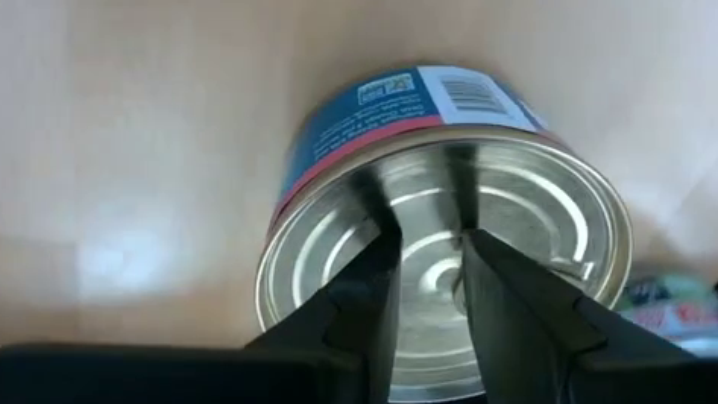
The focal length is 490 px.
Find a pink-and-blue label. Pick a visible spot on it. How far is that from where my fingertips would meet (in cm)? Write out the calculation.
Where the fingertips would meet: at (415, 250), depth ≈ 11.0 cm
Pink-and-blue label: at (418, 97), depth ≈ 10.5 cm
Ahead = object depth − fingertip depth = 10.5 − 11.0 = -0.5 cm
Right of the fingertips ≈ 0.0 cm
Down from the fingertips ≈ -3.3 cm
Total distance = √(ahead² + right² + down²) = √((-0.5)² + 0.0² + (-3.3)²) = 3.3 cm
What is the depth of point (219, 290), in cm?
16.1
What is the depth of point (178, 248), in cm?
14.9
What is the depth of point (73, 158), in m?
0.128
